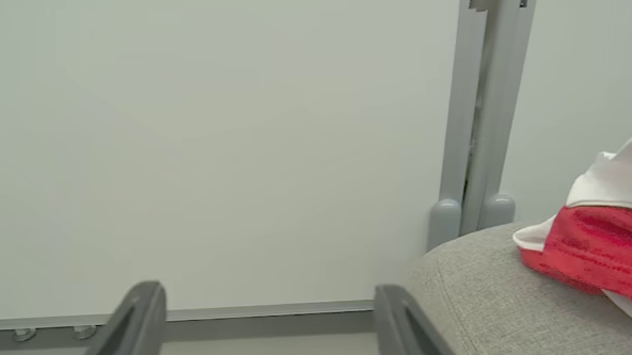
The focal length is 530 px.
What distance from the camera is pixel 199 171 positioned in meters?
0.703

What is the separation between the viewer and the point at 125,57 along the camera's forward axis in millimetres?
647

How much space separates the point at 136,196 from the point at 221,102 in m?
0.177

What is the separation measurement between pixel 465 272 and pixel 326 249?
0.373 meters

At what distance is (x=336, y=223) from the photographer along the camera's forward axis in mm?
747

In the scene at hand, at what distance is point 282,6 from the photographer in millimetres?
644

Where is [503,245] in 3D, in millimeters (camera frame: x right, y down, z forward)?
(143, 53, 415)

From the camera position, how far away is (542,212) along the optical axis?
0.765 metres

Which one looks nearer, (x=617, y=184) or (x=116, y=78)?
(x=617, y=184)

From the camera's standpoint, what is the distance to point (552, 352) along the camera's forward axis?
0.301 metres

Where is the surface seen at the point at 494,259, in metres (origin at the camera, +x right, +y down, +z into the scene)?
(0.133, 0.062, 0.401)

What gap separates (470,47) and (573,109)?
0.158 m

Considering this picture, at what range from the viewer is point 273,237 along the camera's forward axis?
0.747 m

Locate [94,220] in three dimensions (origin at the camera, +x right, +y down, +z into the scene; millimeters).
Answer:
(-314, 56, 716)

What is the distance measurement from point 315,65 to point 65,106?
31.6 cm

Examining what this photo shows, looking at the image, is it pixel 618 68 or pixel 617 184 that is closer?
pixel 617 184

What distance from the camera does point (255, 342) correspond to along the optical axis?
84.0cm

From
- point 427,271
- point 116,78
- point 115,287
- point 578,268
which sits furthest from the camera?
point 115,287

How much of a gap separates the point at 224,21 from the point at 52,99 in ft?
0.776

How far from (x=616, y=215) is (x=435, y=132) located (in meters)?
0.406

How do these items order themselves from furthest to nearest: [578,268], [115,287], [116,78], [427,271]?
[115,287]
[116,78]
[427,271]
[578,268]

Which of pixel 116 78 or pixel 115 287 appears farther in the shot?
pixel 115 287

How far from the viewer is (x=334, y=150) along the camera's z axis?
2.327 ft
